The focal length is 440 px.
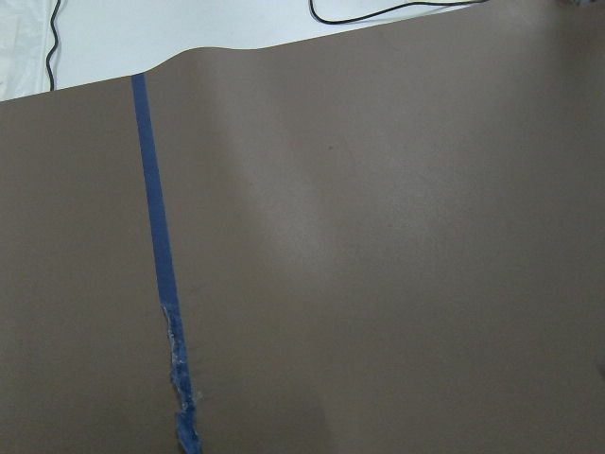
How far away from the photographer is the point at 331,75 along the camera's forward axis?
0.344 m

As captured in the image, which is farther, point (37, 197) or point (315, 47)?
point (315, 47)

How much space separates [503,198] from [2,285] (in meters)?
0.310

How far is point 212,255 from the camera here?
26.3cm

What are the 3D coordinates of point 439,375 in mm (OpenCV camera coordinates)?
(70, 75, 226)

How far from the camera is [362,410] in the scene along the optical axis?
0.218 meters

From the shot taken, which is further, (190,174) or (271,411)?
(190,174)

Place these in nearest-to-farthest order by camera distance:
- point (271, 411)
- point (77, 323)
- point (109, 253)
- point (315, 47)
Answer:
1. point (271, 411)
2. point (77, 323)
3. point (109, 253)
4. point (315, 47)

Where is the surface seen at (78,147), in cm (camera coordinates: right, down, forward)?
(-15.8, -5.8, 31.0)

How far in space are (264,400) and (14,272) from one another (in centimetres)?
16.8

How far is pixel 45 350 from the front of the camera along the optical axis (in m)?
0.236

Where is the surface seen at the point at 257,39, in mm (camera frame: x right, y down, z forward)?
(-56, -234, 540)

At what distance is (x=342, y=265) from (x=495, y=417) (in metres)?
0.110

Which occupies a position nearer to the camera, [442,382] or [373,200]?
[442,382]

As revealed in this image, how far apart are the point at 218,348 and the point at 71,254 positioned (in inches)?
4.37

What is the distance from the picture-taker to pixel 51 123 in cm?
32.3

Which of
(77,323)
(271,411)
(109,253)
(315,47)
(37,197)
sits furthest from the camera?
(315,47)

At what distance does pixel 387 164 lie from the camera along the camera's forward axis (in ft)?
0.975

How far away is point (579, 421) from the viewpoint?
212 millimetres

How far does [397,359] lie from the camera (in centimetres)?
23.0

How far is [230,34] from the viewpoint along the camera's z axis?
546mm

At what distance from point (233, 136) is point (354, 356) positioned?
17.3 cm

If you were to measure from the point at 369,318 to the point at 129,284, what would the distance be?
0.456 feet
